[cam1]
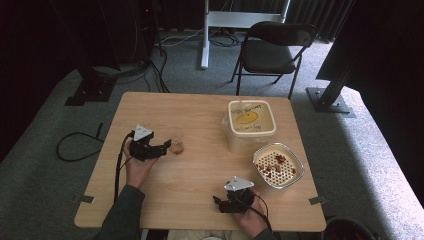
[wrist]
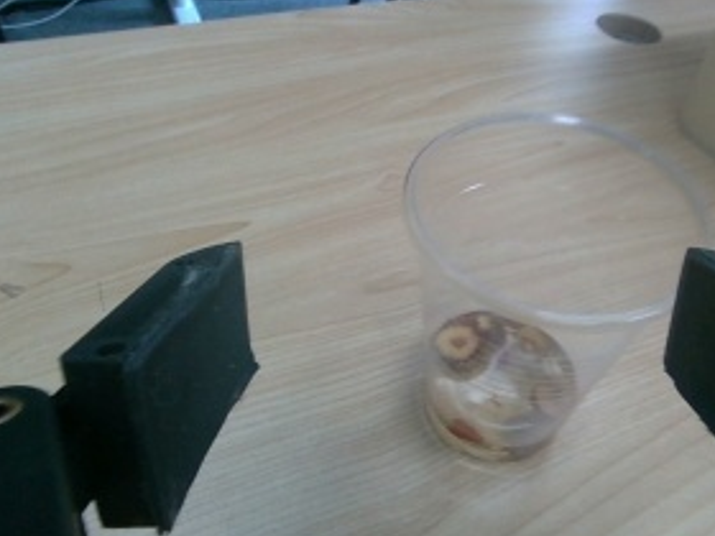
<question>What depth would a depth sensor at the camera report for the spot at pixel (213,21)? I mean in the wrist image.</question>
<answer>The camera is 375 mm from the spot at pixel (213,21).</answer>
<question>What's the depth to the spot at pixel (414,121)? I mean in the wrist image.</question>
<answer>It's about 307 mm away.</answer>
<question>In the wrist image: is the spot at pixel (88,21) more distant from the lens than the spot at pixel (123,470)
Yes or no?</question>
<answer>yes</answer>
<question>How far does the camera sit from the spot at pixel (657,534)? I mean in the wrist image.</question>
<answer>Maybe 166 mm.</answer>
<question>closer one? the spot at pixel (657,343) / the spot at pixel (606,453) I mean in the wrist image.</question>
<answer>The spot at pixel (606,453), I think.</answer>
